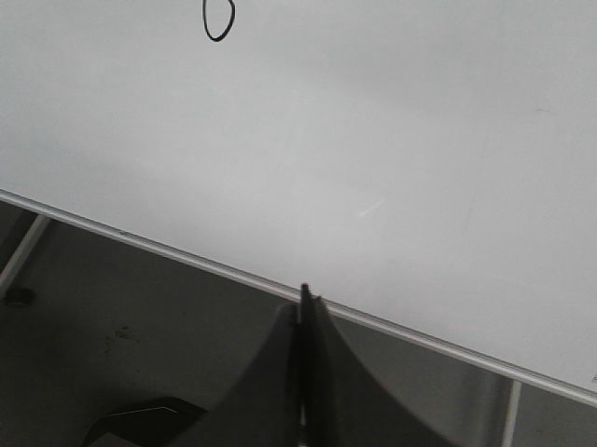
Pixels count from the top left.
Input: Roughly how far is the thin metal edge strip located at [187, 256] from the whiteboard located at [373, 140] in the actual scene in centimeters? A rough figure will do.
Output: 26 cm
Input: camera to the spot at [361, 161] distance pls
In centimeters, please. A rough figure will do.
Output: 39 cm
Input: How much is the distance from the spot at [412, 16] to the dark grey floor located at [169, 318] in centimeters? A rough figure will do.
Output: 108 cm
Input: How far away from the viewer does the dark grey floor located at [169, 318] sit in centimeters? A rough figure will do.
Output: 122 cm
Input: Estimate depth: the spot at [546, 343]. In centimeters, please. A rough figure will do.
Output: 42 cm
Input: Please tell me whether the spot at [357, 221] or the spot at [125, 305] is farther from the camera.
Output: the spot at [125, 305]
Input: So how much further back is the thin metal edge strip located at [187, 256] than the whiteboard located at [373, 140], then in centimeters? A rough figure will do.
Output: 15 cm
